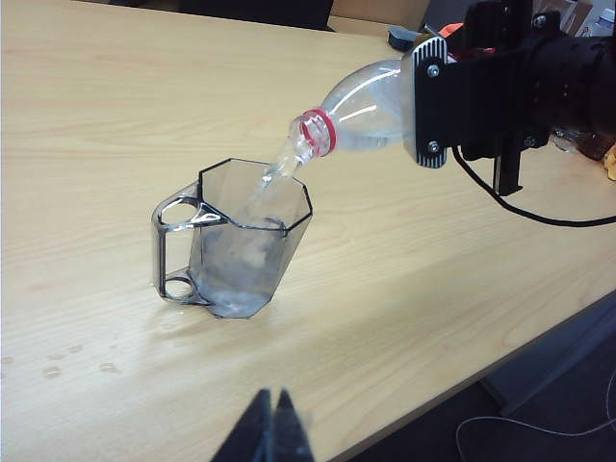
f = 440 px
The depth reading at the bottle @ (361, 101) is 29.6 centimeters.
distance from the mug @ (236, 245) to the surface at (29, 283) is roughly 16.0 centimeters
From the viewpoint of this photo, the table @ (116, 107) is 52.9 centimeters away.
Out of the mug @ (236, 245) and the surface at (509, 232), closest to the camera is the mug @ (236, 245).
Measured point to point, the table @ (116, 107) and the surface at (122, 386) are 37.0 centimeters apart.
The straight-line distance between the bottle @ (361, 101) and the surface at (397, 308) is 20.0 centimeters.
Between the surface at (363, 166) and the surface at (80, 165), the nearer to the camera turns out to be the surface at (80, 165).
